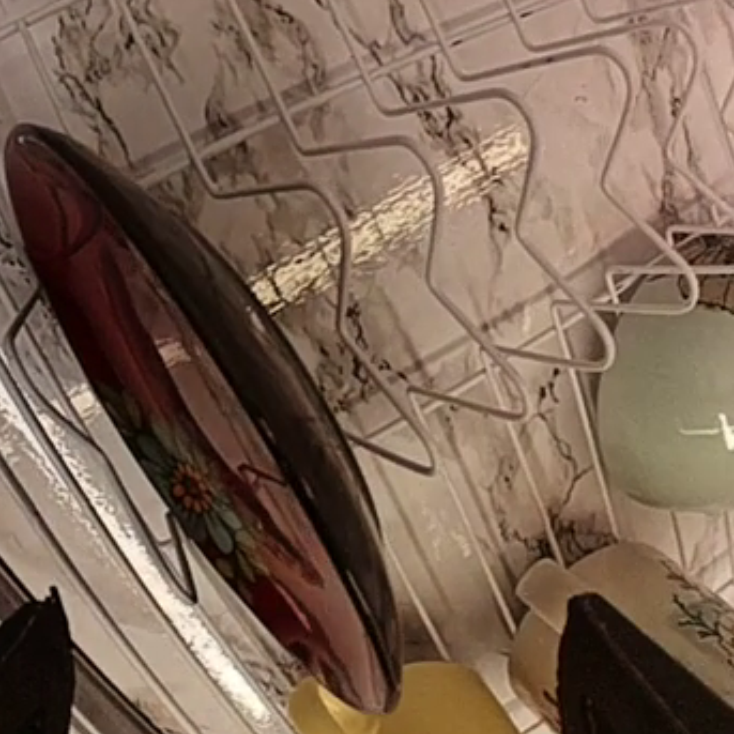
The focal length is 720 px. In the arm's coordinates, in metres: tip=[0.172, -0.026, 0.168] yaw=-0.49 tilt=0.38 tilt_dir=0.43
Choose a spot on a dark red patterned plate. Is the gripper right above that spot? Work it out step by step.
Dark red patterned plate: pixel (289, 478)
Where the gripper would land: (207, 360)
Offset right in the picture ≈ -0.001 m
Offset up in the picture ≈ 0.021 m, after correcting for the viewing angle (in raw pixels, the point is below the landing spot)
Picture right, in the arm's axes = (cos(yaw), sin(yaw)) = (cos(-0.49), sin(-0.49)) = (0.882, -0.471)
Picture up, in the arm's axes = (-sin(yaw), cos(yaw)) = (0.471, 0.882)
Move = offset right × picture right + offset up × picture up = -0.001 × (0.882, -0.471) + 0.021 × (0.471, 0.882) = (0.009, 0.019) m
New position = tip + move = (0.172, -0.026) + (0.009, 0.019) = (0.181, -0.007) m
Distance to move = √(0.009² + 0.019²) = 0.021 m
Lined up (within 0.02 m)? 0.021 ≥ 0.02, so no
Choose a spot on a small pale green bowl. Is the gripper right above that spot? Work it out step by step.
Small pale green bowl: pixel (728, 396)
Where the gripper would land: (207, 360)
Offset right in the picture ≈ 0.169 m
Offset up in the picture ≈ -0.012 m
Picture right, in the arm's axes = (cos(yaw), sin(yaw)) = (cos(-0.49), sin(-0.49)) = (0.882, -0.471)
Picture up, in the arm's axes = (-sin(yaw), cos(yaw)) = (0.471, 0.882)
Move = offset right × picture right + offset up × picture up = 0.169 × (0.882, -0.471) + (-0.012) × (0.471, 0.882) = (0.143, -0.090) m
New position = tip + move = (0.172, -0.026) + (0.143, -0.090) = (0.315, -0.116) m
Distance to move = √(0.143² + (-0.090)²) = 0.169 m
Lined up (within 0.02 m)? 0.169 ≥ 0.02, so no
